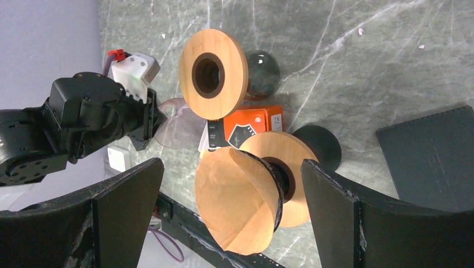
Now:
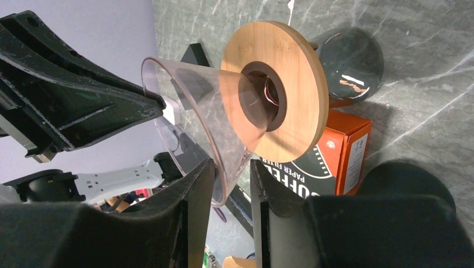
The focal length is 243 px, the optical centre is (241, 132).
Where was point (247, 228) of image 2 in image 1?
[206, 256]
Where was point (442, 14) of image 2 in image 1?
[298, 35]
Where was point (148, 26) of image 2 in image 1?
hidden
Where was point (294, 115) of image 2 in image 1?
[229, 79]
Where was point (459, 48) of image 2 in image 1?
[310, 50]
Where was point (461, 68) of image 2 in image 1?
[315, 60]
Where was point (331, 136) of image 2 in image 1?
[257, 113]
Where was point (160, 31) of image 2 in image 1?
hidden
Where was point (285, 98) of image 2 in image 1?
[222, 69]
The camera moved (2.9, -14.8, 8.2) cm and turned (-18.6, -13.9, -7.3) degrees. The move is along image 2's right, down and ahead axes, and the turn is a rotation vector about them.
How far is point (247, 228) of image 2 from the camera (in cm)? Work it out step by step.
Match in image 1: (206, 256)
Lens distortion: small
Without the rotation = (206, 256) rotated by (18.6, 13.9, 7.3) degrees = (257, 166)
Shift in y = 166 - 228 = -62 px
Pixels from centre = 166 - 132 = 34 px
Depth = (focal length × move down - pixels from centre × move ahead) / shift = (243 × (-14.8) - 34 × 8.2) / (-62) = (-3596.4 - 278.8) / (-62) = -3875.2 / (-62) = 62.5 cm
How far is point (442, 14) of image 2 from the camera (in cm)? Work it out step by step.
Match in image 1: (298, 35)
Lens distortion: small
Without the rotation = (298, 35) rotated by (18.6, 13.9, 7.3) degrees = (411, -78)
Shift in y = -78 - 14 = -92 px
Pixels from centre = -78 - 132 = -210 px
Depth = (focal length × move down - pixels from centre × move ahead) / shift = (243 × (-14.8) - (-210) × 8.2) / (-92) = (-3596.4 - (-1722)) / (-92) = -1874.4 / (-92) = 20.4 cm
